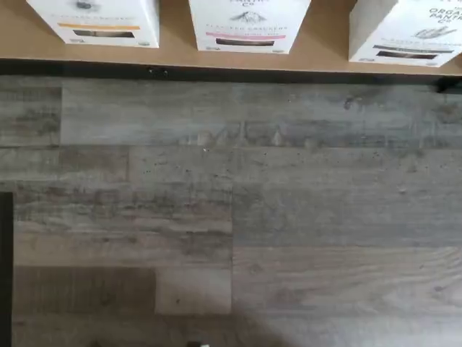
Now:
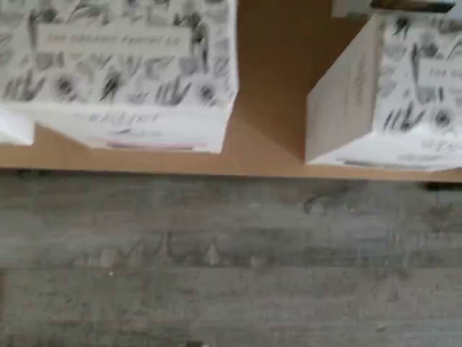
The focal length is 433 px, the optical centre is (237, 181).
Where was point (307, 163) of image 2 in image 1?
[350, 61]
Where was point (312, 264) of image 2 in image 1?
[350, 146]
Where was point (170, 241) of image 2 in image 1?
[246, 128]
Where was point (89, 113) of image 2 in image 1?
out of view
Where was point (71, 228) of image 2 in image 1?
[176, 118]
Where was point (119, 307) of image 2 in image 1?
[211, 174]
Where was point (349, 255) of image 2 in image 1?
[379, 139]
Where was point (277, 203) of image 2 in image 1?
[325, 101]
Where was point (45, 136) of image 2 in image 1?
[167, 42]
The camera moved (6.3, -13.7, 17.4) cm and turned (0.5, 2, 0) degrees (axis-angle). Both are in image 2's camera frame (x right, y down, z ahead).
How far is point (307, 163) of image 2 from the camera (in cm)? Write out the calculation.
Same point in image 1: (350, 61)
Lens distortion: small
With the camera's turn undone = (350, 61) rotated by (-0.5, -2, 0) degrees = (334, 66)
Shift in y = 66 - 163 = -97 px
Pixels from centre = 66 - 181 = -115 px
Depth = (focal length * move down - pixels from centre * move ahead) / shift = (433 * (-13.7) - (-115) * 17.4) / (-97) = (-5932.1 - (-2001)) / (-97) = -3931.1 / (-97) = 40.5 cm
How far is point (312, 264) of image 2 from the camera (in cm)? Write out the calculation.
Same point in image 1: (350, 146)
Lens distortion: small
With the camera's turn undone = (350, 146) rotated by (-0.5, -2, 0) degrees = (334, 150)
Shift in y = 150 - 264 = -114 px
Pixels from centre = 150 - 181 = -31 px
Depth = (focal length * move down - pixels from centre * move ahead) / shift = (433 * (-13.7) - (-31) * 17.4) / (-114) = (-5932.1 - (-539.4)) / (-114) = -5392.7 / (-114) = 47.3 cm
